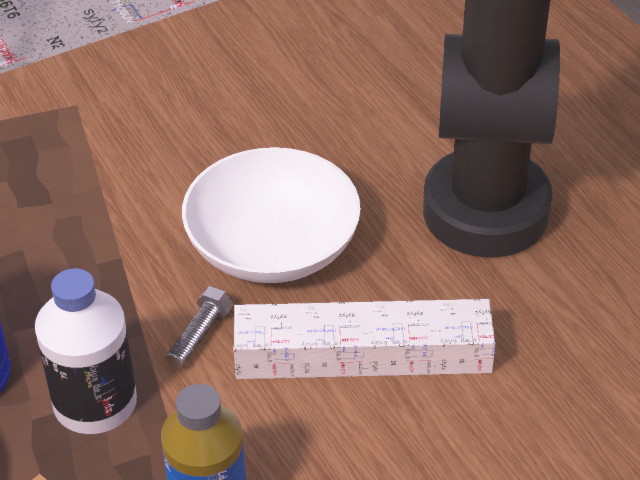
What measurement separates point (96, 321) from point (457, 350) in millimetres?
279

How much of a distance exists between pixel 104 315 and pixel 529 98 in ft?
1.19

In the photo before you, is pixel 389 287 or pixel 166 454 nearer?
pixel 166 454

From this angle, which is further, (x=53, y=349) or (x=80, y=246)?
(x=80, y=246)

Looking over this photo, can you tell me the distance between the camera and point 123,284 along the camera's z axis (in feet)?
4.04

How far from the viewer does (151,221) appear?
128.4 centimetres

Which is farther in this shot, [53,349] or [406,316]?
[406,316]

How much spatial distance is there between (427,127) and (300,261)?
0.21 meters

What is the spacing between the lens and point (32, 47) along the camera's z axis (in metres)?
2.67

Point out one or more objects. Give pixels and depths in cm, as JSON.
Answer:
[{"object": "bottle", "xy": [85, 355], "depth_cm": 106.0}]

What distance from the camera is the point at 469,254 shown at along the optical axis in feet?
4.09

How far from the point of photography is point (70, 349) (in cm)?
105.8

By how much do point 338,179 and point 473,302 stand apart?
0.579 feet

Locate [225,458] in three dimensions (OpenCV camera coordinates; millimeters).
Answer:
(-64, 149, 1009)

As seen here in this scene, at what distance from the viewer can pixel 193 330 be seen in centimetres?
117.2

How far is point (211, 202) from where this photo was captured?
4.167ft

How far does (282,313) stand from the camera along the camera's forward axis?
1159 millimetres

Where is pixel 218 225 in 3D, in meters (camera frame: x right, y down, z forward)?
(-0.087, -0.012, 1.266)
